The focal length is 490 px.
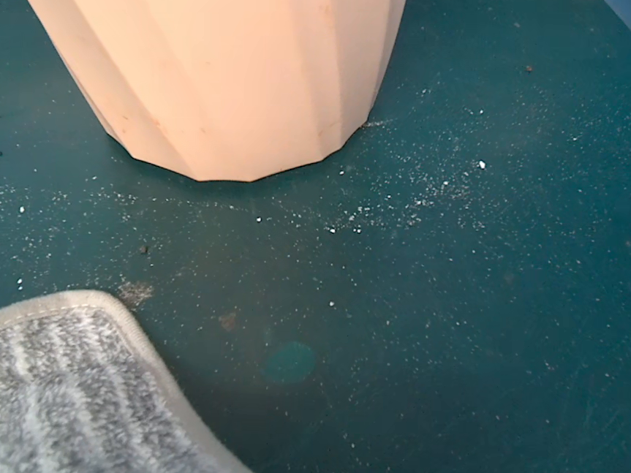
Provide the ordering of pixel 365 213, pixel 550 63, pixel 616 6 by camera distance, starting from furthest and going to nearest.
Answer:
pixel 616 6
pixel 550 63
pixel 365 213

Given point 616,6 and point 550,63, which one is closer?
point 550,63

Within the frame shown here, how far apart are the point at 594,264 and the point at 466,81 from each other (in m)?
0.12

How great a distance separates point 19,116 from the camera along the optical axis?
0.819 ft

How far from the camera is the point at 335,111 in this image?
21.2 centimetres

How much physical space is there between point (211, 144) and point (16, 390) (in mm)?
111

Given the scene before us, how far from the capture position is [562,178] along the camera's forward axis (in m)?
0.24

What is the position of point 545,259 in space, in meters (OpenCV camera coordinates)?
(0.096, 0.009, 0.213)

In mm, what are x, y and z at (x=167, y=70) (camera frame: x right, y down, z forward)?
(-54, -56, 176)

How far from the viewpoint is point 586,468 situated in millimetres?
165

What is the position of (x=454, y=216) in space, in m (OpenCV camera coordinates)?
(0.062, -0.009, 0.225)

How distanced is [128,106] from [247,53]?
55 mm

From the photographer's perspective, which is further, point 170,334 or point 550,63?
point 550,63

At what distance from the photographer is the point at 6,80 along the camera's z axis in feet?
0.88

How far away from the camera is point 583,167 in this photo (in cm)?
24.9

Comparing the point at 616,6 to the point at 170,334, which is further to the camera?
the point at 616,6

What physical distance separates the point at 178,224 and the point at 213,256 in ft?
0.08

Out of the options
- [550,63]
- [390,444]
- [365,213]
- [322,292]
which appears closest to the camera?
[390,444]

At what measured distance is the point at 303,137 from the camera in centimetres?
21.5

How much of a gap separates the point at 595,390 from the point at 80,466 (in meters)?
0.17

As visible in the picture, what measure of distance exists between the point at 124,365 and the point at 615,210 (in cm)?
21.9

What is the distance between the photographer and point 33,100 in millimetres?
258

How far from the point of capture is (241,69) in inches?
6.95
